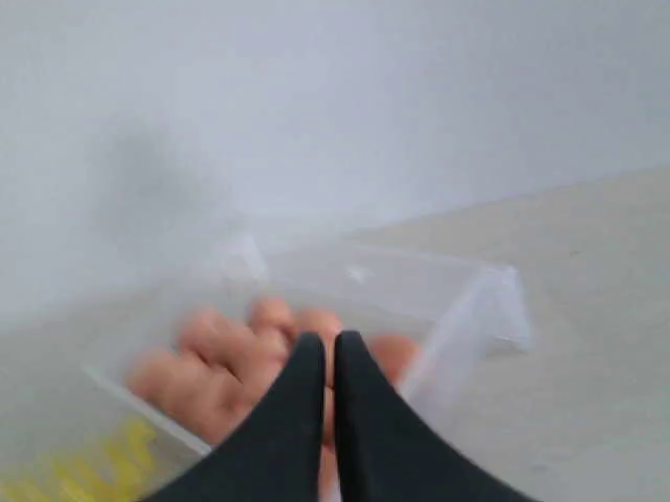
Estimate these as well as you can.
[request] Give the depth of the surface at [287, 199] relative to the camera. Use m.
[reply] It's about 0.689 m away.
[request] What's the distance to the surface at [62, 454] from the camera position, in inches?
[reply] 18.6 in, roughly.
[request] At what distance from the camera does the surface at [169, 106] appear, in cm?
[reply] About 64.0 cm from the camera.
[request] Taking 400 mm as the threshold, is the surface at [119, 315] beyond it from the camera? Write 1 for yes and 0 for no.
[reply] 1
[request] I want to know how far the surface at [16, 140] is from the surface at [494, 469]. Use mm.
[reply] They're about 671 mm apart.
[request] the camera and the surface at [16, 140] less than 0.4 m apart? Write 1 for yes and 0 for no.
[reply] 0
